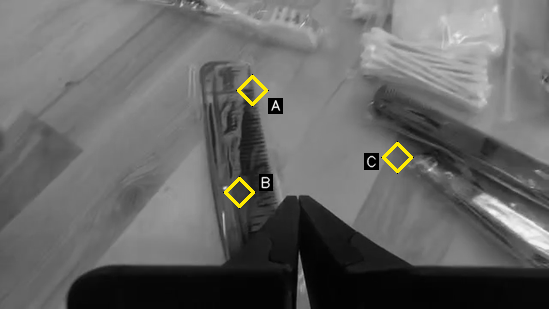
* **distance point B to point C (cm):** 8.7
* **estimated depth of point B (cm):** 13.4
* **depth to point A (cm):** 15.7
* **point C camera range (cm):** 15.1
